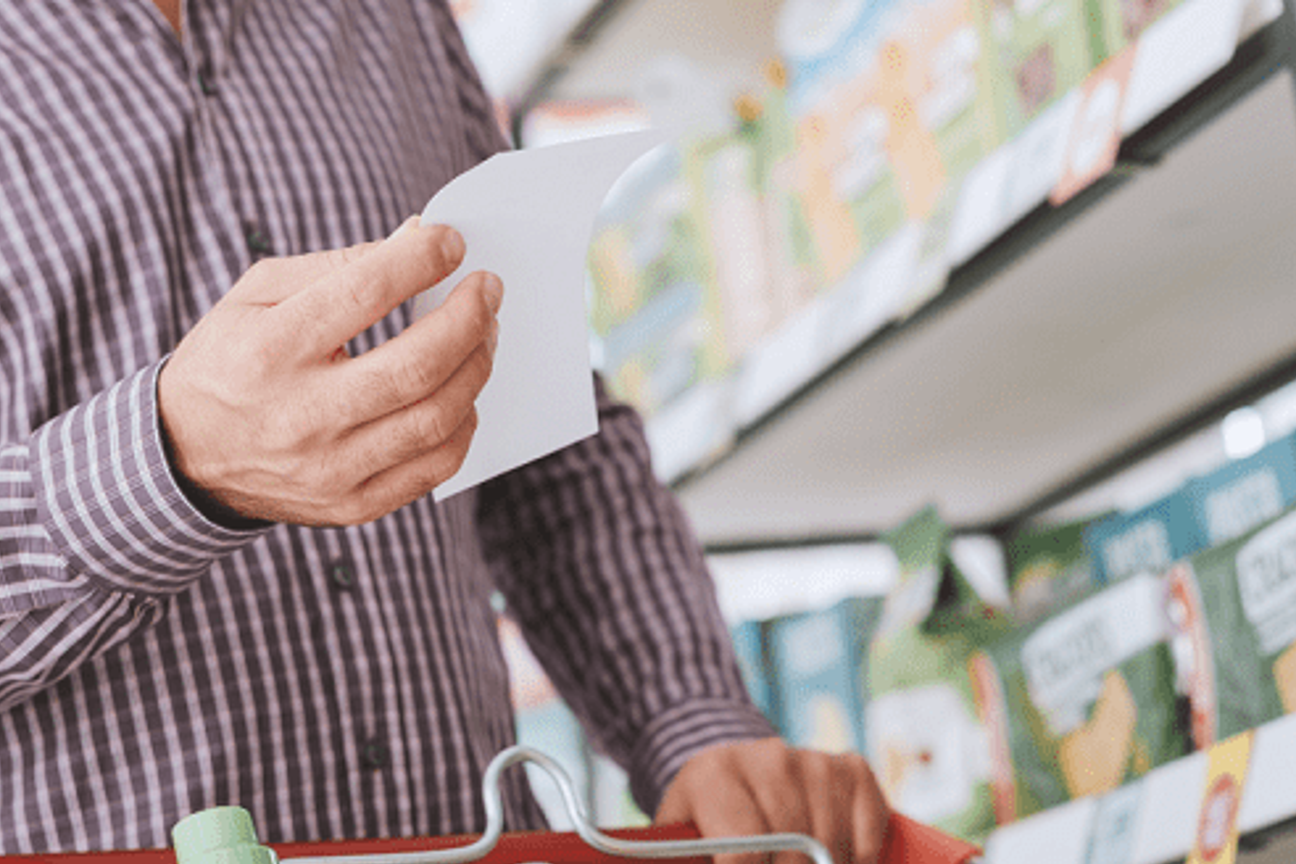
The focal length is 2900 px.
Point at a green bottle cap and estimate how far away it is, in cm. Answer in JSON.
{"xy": [219, 857], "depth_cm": 119.4}
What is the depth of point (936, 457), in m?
2.785
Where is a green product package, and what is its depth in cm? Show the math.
Location: (931, 686)
Endpoints: (923, 512), (936, 825)
Size in the image = sqrt((936 - 923)**2 + (825 - 512)**2) = 313 px
Actual size ~ 25.3 cm
Distance from the camera = focal length * actual size / size in the image = 2900 * 25.3 / 313 = 234.4 cm
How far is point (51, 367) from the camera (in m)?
1.467
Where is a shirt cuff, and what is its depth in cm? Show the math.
Location: (122, 496)
Endpoints: (72, 409), (183, 588)
Size in the image = sqrt((183 - 72)**2 + (588 - 409)**2) = 211 px
Actual size ~ 9.5 cm
Distance from the camera = focal length * actual size / size in the image = 2900 * 9.5 / 211 = 130.6 cm
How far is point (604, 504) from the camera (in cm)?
170.4
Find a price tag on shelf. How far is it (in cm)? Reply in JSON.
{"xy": [1218, 812], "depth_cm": 192.3}
